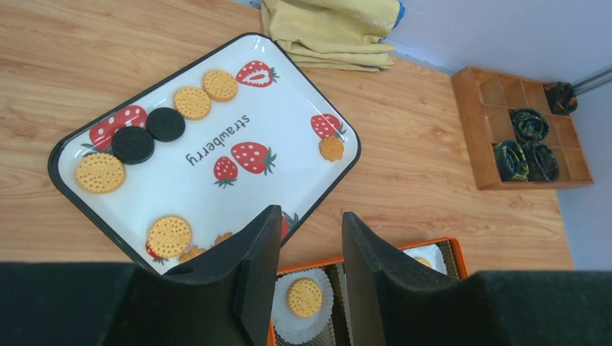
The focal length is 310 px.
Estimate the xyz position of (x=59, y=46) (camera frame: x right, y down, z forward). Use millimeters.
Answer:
(-311, -160, 379)

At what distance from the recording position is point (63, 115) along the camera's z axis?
1.183 ft

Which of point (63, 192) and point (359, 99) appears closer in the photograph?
point (63, 192)

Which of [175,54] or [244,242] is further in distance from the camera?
[175,54]

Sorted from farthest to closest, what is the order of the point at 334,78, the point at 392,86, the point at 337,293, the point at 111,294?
the point at 392,86
the point at 334,78
the point at 337,293
the point at 111,294

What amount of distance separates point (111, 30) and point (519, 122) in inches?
29.49

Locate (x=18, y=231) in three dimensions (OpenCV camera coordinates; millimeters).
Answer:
(-301, 57, 316)

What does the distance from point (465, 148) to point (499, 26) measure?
239mm

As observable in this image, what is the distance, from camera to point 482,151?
61.7cm

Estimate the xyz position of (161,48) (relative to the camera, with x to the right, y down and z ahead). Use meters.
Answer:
(-0.210, -0.179, 0.433)

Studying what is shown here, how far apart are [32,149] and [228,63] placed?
0.262m

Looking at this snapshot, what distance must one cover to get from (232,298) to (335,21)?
1.849ft

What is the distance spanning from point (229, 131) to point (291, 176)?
0.109 meters

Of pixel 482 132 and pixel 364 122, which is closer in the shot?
pixel 364 122

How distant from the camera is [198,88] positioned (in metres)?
0.428

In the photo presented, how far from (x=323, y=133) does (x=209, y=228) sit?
0.746ft

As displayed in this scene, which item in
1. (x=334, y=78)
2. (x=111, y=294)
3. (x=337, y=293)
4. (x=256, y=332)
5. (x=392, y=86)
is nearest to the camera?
(x=111, y=294)

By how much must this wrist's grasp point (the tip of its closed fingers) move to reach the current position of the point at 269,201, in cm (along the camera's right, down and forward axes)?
(-5.8, 1.7, 28.6)

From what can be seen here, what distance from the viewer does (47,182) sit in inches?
13.27

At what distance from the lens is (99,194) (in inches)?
13.83

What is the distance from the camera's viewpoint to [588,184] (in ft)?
2.362

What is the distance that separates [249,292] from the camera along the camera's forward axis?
7.8 centimetres

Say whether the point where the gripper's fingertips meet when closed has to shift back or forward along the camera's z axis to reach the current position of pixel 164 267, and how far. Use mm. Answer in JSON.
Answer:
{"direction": "forward", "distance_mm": 210}

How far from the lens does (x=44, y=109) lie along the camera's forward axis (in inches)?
13.96

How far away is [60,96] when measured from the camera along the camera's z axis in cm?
36.5

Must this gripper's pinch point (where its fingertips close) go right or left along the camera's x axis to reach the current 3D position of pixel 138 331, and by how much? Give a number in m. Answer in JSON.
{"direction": "left", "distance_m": 0.019}

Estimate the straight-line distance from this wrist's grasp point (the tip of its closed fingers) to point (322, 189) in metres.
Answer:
0.317
